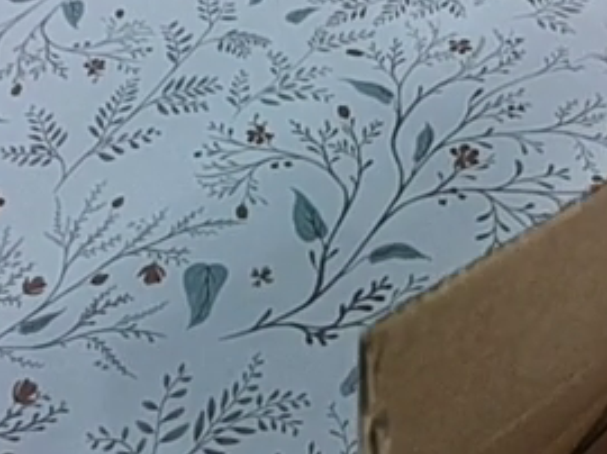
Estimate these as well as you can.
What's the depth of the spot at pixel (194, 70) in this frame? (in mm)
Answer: about 425 mm
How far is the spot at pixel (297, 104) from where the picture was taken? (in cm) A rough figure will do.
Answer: about 41 cm
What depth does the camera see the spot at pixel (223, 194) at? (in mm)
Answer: about 370 mm
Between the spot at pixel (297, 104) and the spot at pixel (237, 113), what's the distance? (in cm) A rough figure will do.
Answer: about 3 cm
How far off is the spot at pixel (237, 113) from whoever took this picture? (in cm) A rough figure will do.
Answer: about 40 cm
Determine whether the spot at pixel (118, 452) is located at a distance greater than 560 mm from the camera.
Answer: no
